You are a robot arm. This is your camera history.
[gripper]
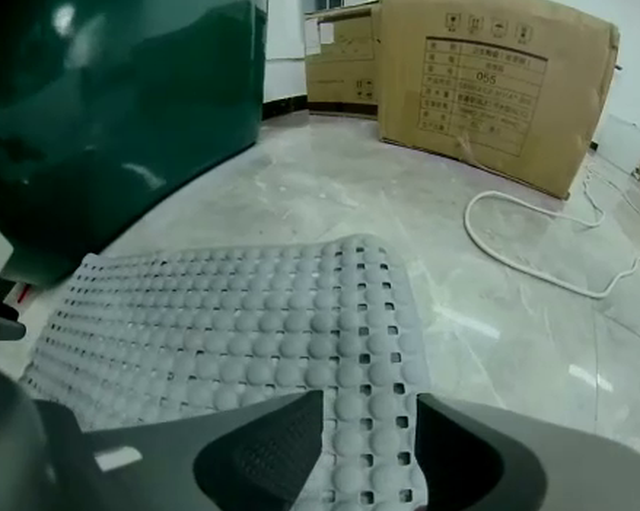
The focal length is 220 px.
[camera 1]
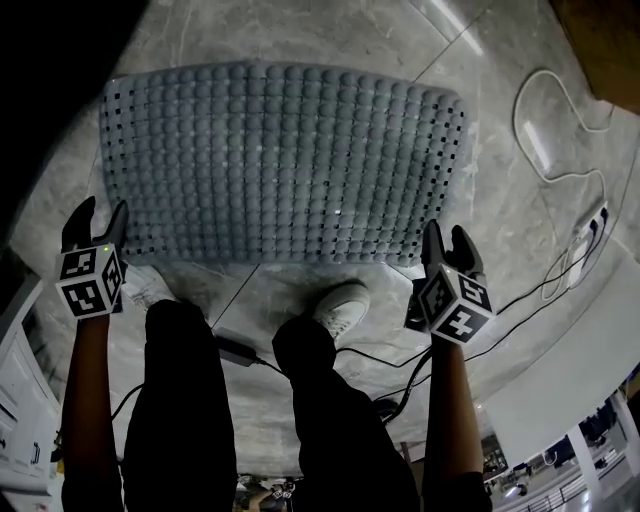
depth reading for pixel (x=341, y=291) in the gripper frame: 23.9 centimeters
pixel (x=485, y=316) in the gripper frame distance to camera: 18.8 centimeters
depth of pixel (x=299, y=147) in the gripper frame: 67.4 centimeters
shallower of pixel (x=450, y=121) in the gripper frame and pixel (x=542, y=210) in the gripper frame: pixel (x=542, y=210) in the gripper frame
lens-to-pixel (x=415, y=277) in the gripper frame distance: 24.5 centimeters
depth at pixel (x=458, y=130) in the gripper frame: 46.6 centimeters
